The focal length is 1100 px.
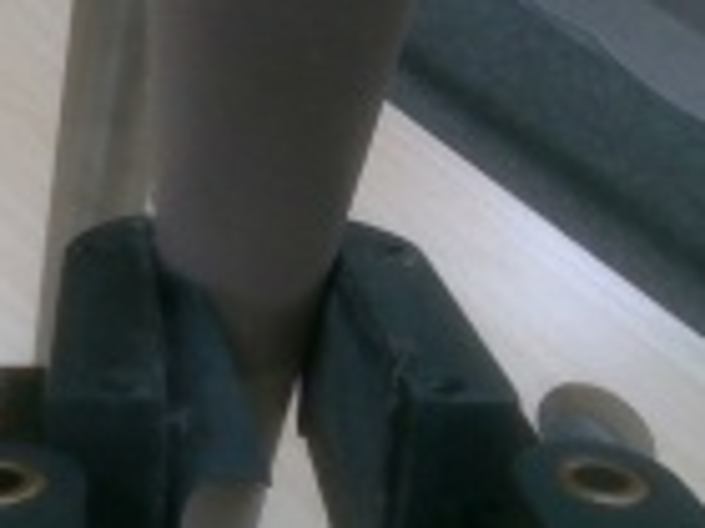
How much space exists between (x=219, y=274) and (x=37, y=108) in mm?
407

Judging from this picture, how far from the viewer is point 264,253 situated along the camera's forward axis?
0.090 m

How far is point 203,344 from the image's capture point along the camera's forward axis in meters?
0.091

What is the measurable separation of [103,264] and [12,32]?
1.441 ft

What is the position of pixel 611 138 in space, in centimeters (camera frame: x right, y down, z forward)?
(31.8, -16.2, 148.5)

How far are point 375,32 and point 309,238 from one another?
0.070 ft

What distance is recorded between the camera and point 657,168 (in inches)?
58.02

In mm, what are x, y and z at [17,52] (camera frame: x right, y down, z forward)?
(-156, -99, 488)

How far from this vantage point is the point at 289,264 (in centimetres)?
9.1

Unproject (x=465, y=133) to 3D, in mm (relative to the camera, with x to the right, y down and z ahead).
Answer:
(132, -164, 1416)

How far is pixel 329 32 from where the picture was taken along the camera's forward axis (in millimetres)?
72

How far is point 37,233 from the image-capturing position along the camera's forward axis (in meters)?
0.432

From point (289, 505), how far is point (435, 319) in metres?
0.320

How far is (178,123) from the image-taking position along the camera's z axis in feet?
0.265

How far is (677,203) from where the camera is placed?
4.744 feet

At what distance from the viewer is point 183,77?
0.077m
